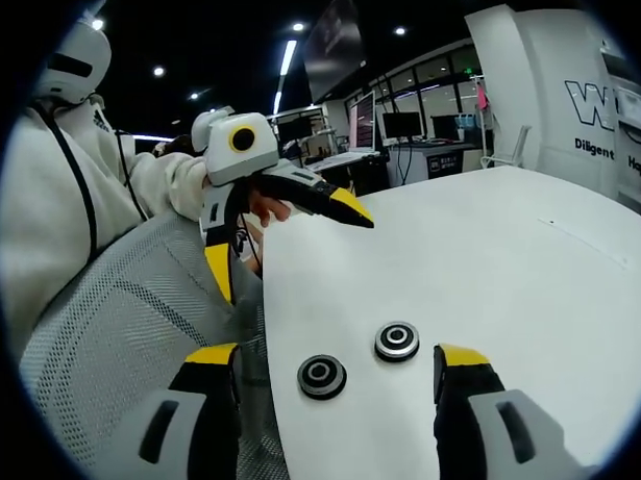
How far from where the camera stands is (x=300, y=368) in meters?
0.180

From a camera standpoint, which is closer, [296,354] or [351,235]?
[296,354]

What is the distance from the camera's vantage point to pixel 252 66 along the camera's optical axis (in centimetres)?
282.5

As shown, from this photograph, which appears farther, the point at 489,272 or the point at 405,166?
the point at 405,166

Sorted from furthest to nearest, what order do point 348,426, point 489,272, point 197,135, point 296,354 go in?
point 489,272 > point 296,354 > point 197,135 > point 348,426

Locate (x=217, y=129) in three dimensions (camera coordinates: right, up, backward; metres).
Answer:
(-0.096, 0.102, -0.170)

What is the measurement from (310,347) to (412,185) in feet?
2.094

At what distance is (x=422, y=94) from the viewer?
3.190 meters

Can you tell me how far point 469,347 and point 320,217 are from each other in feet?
1.576

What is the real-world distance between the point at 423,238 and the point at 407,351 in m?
0.246

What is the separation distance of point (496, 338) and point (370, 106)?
0.840 metres

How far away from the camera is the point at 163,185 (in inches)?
10.76

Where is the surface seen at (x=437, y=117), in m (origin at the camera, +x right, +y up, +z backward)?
(1.784, 1.933, -2.704)

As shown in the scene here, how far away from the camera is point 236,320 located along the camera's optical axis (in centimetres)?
27.4

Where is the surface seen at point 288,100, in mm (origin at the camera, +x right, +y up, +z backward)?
(-829, 3436, -4632)

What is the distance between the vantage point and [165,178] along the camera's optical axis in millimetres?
274

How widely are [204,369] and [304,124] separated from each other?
411.1cm

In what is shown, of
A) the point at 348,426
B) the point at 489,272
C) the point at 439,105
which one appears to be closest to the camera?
the point at 348,426

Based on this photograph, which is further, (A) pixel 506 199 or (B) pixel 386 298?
(A) pixel 506 199

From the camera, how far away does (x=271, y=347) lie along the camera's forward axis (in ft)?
0.758

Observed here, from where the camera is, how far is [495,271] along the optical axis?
0.776 feet

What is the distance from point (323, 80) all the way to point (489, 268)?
933 millimetres

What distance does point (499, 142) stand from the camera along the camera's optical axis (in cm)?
163.8
